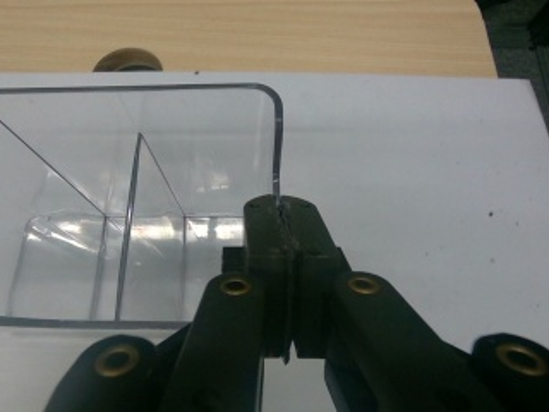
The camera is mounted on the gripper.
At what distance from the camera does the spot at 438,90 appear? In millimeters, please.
227 millimeters

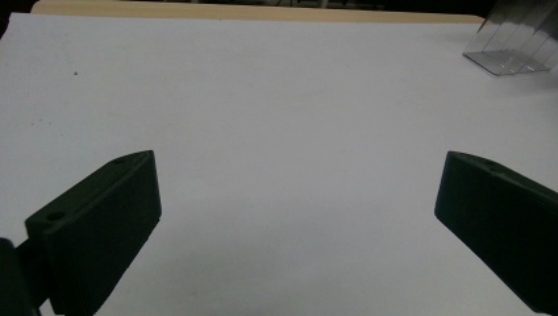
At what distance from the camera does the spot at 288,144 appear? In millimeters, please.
225 millimeters

